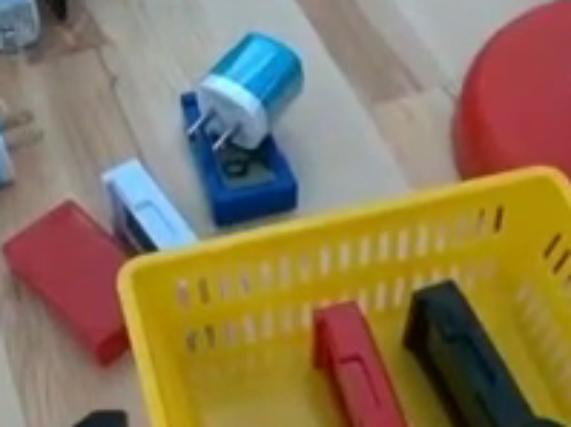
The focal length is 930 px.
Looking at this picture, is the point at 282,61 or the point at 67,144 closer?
the point at 282,61

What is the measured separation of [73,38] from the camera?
449 mm

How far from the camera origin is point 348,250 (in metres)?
0.317

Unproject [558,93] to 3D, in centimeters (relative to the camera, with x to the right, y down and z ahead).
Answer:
(11.0, -4.8, 39.0)

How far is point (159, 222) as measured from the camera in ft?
1.108

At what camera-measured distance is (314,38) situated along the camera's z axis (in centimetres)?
44.8

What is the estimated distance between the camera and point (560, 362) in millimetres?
323

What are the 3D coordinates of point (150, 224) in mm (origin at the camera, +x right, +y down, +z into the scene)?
(-49, 5, 337)

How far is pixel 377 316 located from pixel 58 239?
0.124 meters

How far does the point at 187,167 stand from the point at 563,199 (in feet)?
0.520

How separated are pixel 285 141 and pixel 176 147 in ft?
0.154

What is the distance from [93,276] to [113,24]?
0.526 ft

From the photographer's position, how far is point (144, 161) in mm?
400

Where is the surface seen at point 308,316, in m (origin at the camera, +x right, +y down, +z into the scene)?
(0.008, 0.037, 0.331)

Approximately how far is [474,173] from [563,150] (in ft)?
0.114

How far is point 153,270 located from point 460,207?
0.105 meters

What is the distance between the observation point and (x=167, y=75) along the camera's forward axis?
0.433 m

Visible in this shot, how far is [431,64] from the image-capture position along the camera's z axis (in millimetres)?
437

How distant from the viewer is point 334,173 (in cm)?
39.6
